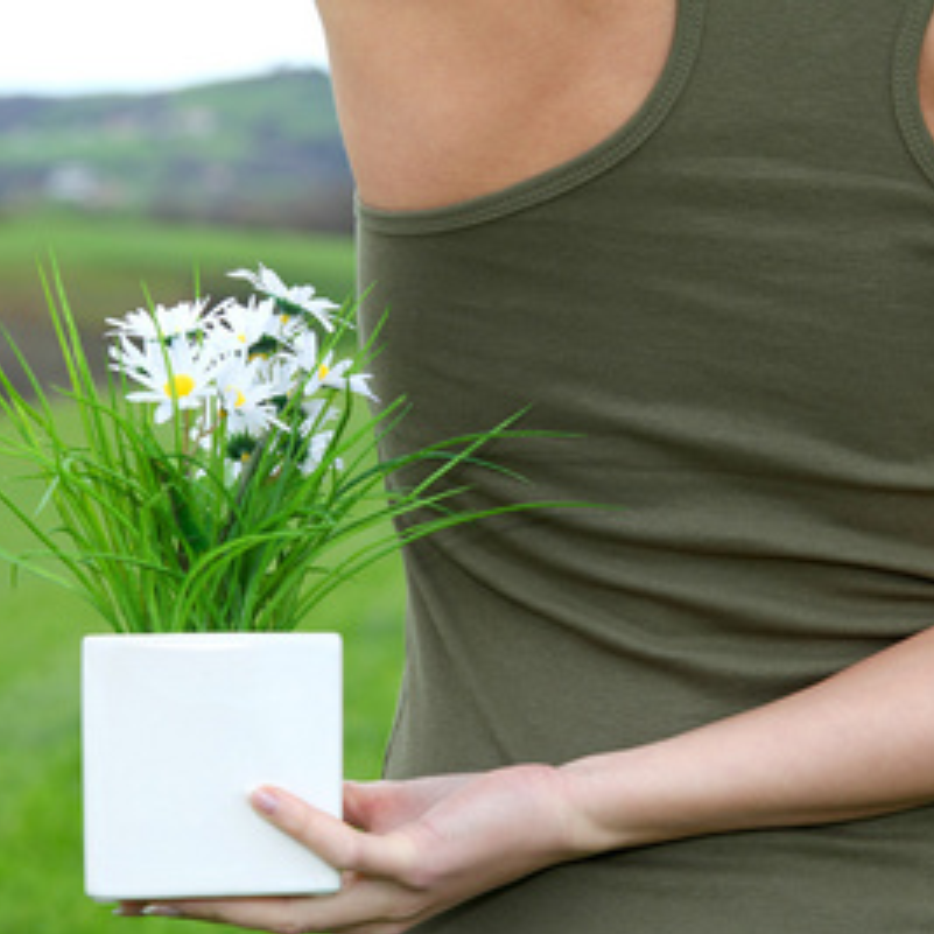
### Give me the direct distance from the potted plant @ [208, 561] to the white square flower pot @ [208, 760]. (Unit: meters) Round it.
around 0.07 m

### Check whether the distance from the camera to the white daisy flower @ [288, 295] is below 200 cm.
yes

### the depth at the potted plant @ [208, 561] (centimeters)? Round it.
around 104 cm

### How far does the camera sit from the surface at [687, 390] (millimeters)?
around 1031 mm

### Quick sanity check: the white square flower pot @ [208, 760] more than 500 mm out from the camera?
yes

